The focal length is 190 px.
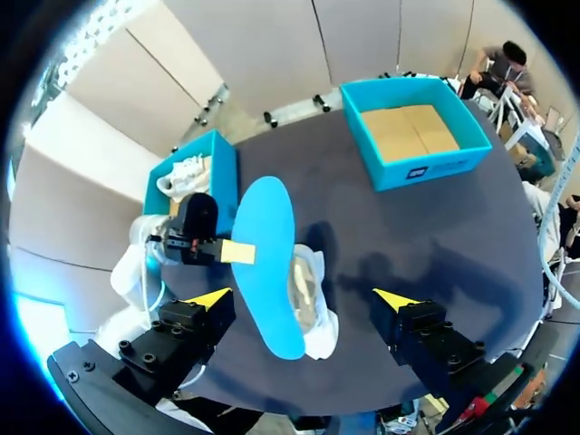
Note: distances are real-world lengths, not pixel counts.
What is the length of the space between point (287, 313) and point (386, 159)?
48.0 cm

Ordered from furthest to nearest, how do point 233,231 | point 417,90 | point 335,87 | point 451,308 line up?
point 335,87 > point 417,90 > point 451,308 > point 233,231

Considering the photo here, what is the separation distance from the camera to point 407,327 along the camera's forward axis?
0.214 feet

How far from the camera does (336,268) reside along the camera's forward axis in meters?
0.466

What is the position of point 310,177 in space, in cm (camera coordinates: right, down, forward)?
(2.2, -13.3, 54.2)

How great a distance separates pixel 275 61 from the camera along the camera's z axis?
1.025 metres

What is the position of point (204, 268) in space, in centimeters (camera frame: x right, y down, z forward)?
(-32.6, 15.1, 56.2)

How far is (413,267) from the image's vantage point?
41.6 cm

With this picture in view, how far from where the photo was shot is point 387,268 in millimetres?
434

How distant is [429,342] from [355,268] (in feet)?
1.369

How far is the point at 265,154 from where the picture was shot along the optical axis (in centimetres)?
60.2

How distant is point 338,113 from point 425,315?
2.183ft

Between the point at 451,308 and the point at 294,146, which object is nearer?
the point at 451,308

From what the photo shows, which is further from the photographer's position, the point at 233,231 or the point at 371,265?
the point at 371,265

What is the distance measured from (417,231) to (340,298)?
0.264m

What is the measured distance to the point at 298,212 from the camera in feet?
1.722

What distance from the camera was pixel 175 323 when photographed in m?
0.058

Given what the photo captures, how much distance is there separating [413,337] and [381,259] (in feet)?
1.364

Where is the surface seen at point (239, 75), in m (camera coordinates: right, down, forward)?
(-0.473, -1.107, 1.061)

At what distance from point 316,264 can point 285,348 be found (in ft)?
0.800

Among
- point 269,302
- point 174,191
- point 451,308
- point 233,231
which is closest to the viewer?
point 269,302

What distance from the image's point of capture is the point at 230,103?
75.36 inches

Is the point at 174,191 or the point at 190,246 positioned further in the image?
the point at 174,191
